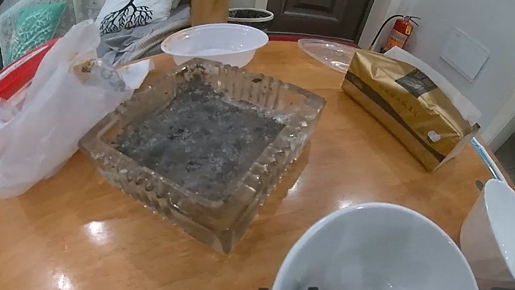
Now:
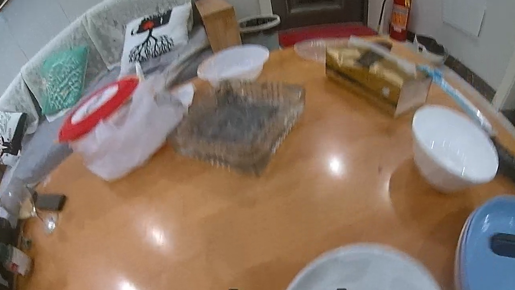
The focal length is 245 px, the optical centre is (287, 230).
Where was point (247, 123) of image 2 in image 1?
[217, 138]
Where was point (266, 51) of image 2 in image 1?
[263, 36]
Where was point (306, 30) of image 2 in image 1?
[293, 36]
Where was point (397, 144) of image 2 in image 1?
[436, 215]
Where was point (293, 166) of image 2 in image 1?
[290, 240]
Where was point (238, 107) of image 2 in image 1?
[207, 106]
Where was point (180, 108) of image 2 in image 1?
[119, 93]
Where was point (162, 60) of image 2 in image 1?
[134, 32]
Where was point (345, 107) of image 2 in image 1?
[369, 143]
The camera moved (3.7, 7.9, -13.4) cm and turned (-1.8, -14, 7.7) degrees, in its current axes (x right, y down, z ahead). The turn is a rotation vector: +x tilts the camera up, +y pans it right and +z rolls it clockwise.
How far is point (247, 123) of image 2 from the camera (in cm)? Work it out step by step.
Same point in image 1: (217, 138)
Lens distortion: too large to triangulate
Depth by eye ≈ 33.7 cm
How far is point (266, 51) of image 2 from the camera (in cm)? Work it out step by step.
Same point in image 1: (263, 36)
Lens distortion: too large to triangulate
Depth by eye ≈ 39.2 cm
